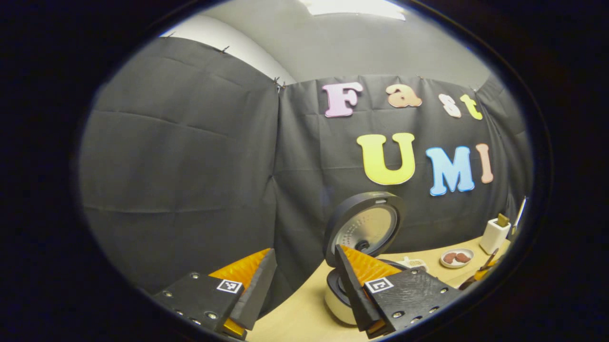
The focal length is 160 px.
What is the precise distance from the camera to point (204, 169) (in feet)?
1.819

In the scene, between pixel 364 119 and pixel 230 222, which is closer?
pixel 230 222

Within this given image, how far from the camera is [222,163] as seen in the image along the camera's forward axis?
0.645m

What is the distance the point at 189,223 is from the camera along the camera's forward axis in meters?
0.441

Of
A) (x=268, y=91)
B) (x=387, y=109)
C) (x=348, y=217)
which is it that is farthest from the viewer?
(x=268, y=91)

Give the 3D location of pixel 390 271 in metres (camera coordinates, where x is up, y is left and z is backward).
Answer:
(-0.090, -0.067, -0.081)

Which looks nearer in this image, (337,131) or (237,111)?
(237,111)

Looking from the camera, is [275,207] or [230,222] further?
[275,207]

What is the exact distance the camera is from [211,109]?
0.585 meters

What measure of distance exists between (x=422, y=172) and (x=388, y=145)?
0.905ft

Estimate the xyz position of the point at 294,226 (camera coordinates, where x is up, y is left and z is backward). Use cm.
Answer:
(-38.4, 7.2, -89.1)

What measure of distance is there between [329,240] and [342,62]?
3051mm

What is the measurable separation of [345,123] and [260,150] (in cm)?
57.4

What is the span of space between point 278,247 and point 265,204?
36.6 centimetres

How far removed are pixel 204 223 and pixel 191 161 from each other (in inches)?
11.80

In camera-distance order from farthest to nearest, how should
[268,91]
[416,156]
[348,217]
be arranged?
[268,91] > [416,156] > [348,217]

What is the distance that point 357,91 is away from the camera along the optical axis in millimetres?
944

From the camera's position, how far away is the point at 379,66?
186.4 cm

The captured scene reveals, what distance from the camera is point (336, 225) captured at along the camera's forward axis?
30.7 centimetres

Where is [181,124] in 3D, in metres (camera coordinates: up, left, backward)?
(0.225, 0.518, -0.445)

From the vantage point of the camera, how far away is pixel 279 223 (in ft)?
2.983

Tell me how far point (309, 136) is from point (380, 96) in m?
0.643

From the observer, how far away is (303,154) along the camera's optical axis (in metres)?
0.943
